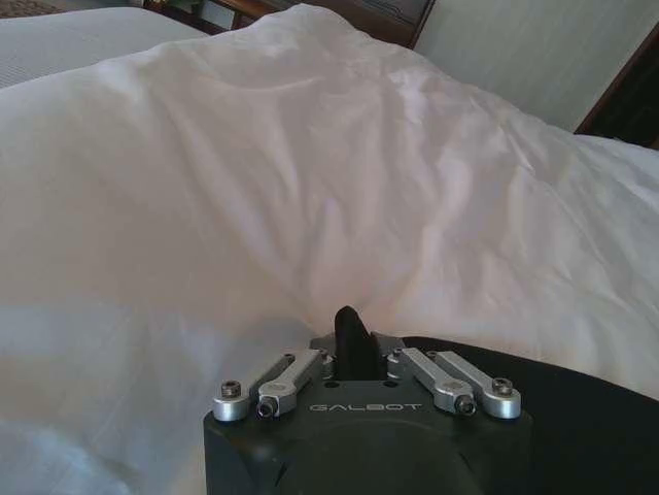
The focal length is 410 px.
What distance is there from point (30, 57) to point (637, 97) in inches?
146.68

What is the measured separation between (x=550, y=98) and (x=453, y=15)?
40.07 inches

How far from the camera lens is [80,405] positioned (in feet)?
0.35

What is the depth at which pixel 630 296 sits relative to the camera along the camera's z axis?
1.170 feet

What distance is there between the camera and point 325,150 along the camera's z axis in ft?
1.16

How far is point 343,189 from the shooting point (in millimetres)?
306

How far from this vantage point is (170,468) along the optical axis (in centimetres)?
12.0

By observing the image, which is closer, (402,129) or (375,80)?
(402,129)

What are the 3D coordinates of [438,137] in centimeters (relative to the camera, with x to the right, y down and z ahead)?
(14.2, -15.3, 53.9)

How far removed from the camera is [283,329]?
183mm

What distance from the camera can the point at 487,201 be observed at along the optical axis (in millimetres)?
418

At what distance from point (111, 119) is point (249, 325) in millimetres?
118

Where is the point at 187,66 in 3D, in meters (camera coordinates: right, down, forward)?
(-0.115, -0.149, 0.323)

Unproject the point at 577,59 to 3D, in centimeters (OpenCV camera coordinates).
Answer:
(185.4, -146.2, 304.0)

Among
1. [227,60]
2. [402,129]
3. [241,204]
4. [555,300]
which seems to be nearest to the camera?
[241,204]

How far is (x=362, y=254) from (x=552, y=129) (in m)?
1.26

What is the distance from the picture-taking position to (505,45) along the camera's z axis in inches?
119.12

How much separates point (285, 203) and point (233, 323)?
100 millimetres

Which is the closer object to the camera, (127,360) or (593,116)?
(127,360)

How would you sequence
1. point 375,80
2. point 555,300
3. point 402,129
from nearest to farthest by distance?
point 555,300 → point 402,129 → point 375,80

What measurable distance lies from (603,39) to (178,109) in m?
3.73

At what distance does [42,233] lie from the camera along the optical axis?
12.4 centimetres

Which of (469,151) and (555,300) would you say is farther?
(469,151)
